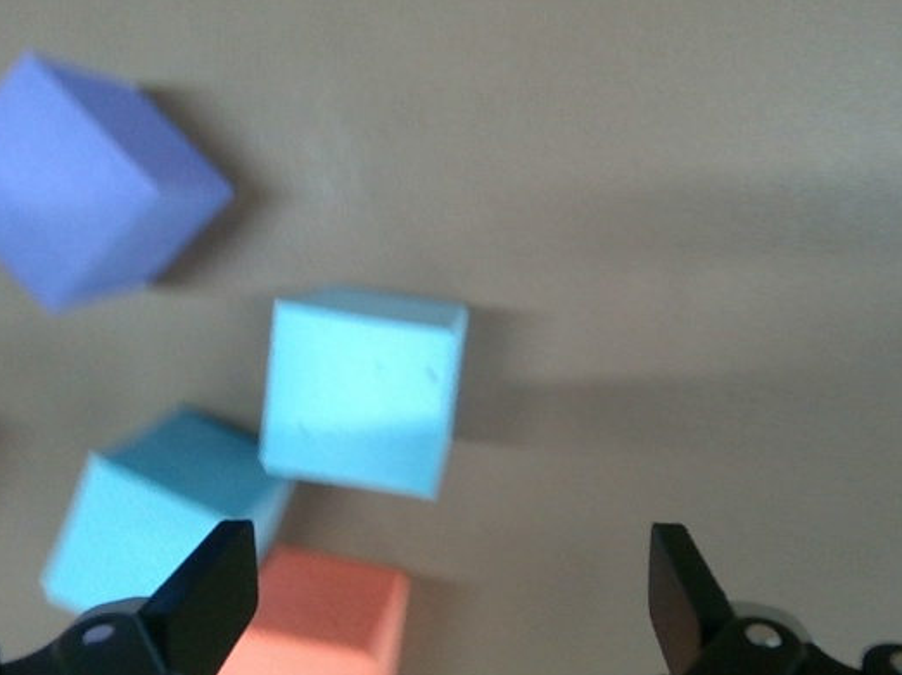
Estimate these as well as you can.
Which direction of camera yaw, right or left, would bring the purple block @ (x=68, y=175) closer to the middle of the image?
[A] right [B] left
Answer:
B
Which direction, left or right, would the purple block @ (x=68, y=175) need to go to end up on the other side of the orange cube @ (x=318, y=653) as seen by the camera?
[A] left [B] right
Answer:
B
